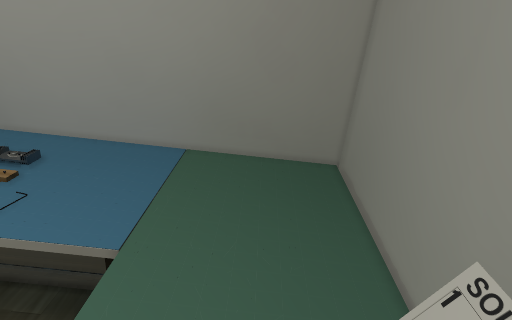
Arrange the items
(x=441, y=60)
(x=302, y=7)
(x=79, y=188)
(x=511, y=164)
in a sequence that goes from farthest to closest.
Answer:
1. (x=302, y=7)
2. (x=79, y=188)
3. (x=441, y=60)
4. (x=511, y=164)

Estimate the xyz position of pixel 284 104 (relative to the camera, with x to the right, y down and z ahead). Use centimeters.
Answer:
(10.4, -20.2, 110.5)

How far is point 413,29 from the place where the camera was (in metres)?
0.704

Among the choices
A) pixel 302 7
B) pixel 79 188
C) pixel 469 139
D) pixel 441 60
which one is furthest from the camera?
pixel 302 7

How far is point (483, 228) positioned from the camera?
0.433 meters

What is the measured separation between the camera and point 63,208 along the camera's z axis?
0.751 m

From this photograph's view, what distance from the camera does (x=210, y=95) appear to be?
1.101 meters

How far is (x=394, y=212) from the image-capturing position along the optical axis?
0.701m

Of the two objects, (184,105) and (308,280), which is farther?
(184,105)

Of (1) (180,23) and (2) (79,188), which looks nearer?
(2) (79,188)

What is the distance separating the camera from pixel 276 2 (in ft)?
3.197

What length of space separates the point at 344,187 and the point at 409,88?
1.345 ft

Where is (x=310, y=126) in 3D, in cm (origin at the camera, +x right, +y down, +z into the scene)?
(20.3, -12.5, 113.4)

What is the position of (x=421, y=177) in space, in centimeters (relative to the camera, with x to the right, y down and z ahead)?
(32.9, 3.5, 60.5)

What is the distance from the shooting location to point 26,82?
1.106 m

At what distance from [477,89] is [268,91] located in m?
0.696

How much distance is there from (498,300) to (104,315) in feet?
1.751

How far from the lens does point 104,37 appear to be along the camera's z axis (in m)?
1.035

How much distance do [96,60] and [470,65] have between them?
109.1cm

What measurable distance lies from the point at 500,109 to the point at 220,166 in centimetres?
79.3

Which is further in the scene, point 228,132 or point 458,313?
point 228,132

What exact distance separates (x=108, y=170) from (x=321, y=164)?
2.445ft

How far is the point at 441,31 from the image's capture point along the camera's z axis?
59.0 centimetres
